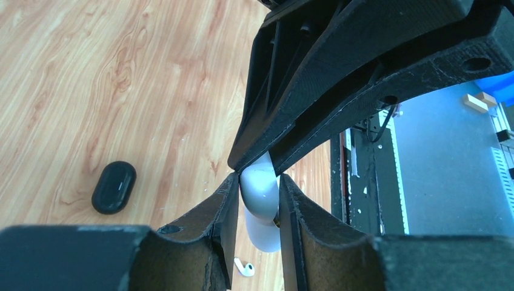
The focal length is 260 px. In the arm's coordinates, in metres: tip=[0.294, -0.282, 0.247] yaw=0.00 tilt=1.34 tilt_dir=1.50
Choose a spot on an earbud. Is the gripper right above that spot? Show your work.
Earbud: at (246, 271)
Spot straight below the gripper: (204, 230)
Error right in the image ≈ 0.061 m
Error up in the image ≈ -0.050 m
Image right, in the arm's axes = (cos(yaw), sin(yaw)) = (cos(0.00), sin(0.00)) = (1.000, 0.000)
Image up, in the arm's axes = (-sin(yaw), cos(yaw)) = (0.000, 1.000)
Move = error right × image right + error up × image up = 0.061 × (1.000, 0.000) + (-0.050) × (0.000, 1.000) = (0.061, -0.050) m
Target = tip + move = (0.294, -0.282) + (0.061, -0.050) = (0.355, -0.332) m
Length of the move = √(0.061² + (-0.050)²) = 0.079 m
Lined up (within 0.02 m)? 0.079 ≥ 0.02, so no
